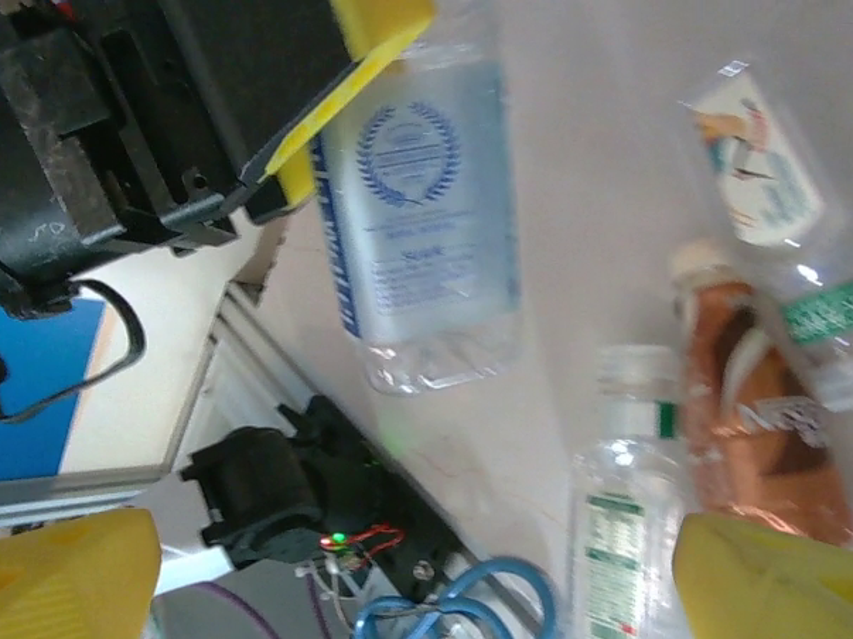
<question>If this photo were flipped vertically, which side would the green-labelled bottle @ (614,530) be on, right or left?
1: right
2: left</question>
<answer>1</answer>
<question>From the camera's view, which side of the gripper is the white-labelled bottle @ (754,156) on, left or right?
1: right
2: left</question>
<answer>1</answer>
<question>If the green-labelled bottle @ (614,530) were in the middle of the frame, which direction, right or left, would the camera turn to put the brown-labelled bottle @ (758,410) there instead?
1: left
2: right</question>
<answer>2</answer>
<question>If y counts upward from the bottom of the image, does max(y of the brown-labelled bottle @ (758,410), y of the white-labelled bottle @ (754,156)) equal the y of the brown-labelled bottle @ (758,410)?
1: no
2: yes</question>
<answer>1</answer>
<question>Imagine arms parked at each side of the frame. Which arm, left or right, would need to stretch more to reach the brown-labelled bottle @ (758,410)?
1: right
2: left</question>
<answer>2</answer>
